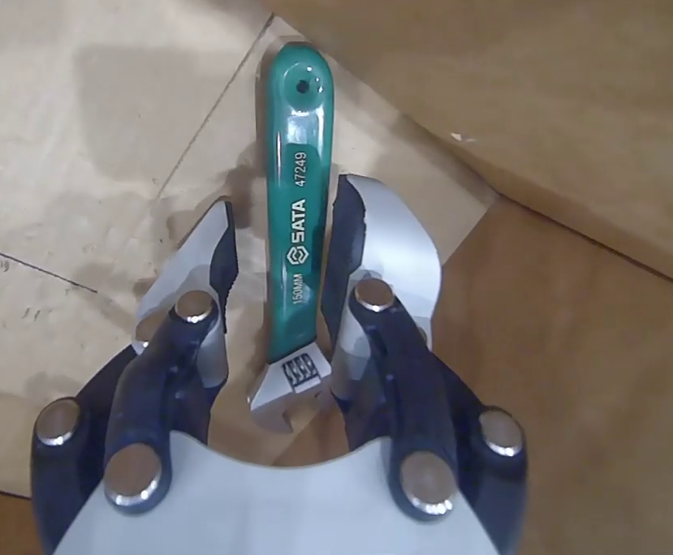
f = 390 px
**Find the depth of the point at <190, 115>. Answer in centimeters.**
12.3

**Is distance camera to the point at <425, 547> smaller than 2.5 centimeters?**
No.

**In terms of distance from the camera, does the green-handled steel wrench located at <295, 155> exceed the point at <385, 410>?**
Yes.

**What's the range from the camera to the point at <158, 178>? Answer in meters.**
0.130

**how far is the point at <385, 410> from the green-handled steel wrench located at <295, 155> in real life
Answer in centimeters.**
8.0

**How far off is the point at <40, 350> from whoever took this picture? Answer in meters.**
0.141

